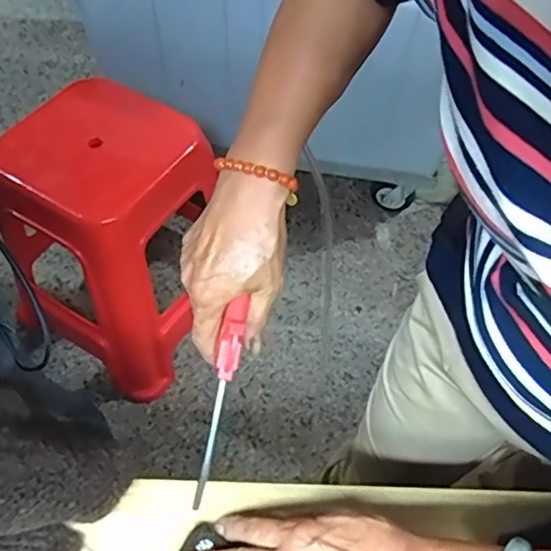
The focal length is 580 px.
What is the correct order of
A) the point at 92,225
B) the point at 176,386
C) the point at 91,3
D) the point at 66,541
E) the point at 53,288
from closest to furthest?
1. the point at 66,541
2. the point at 92,225
3. the point at 91,3
4. the point at 176,386
5. the point at 53,288

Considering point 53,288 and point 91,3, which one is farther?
point 53,288

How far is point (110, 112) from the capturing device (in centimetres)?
108.0

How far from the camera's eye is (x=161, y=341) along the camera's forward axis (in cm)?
120.8

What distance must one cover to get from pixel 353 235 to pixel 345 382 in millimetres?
420

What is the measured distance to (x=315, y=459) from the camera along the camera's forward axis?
1.217m

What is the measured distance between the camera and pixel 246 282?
16.25 inches

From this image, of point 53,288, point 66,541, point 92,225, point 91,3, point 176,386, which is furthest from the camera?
point 53,288

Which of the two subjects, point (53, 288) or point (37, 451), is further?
point (53, 288)

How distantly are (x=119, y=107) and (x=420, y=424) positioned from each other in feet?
2.635

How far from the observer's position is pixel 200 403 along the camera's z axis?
1.279 m

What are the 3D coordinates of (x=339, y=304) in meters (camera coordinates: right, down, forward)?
(0.158, 0.070, 1.439)

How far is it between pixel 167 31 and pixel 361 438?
0.924 meters

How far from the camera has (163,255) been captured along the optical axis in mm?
1553

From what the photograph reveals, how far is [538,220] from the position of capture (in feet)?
0.890

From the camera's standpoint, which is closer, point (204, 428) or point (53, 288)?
point (204, 428)

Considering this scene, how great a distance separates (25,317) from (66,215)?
0.543 metres

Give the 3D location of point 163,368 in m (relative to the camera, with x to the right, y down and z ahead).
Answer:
(-0.244, 0.202, 1.264)

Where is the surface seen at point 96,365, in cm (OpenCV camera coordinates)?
(-40.3, 20.3, 130.8)

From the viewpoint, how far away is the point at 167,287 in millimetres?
1458

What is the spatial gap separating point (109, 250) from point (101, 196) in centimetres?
9.1

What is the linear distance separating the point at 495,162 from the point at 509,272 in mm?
133

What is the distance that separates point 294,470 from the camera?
3.941ft
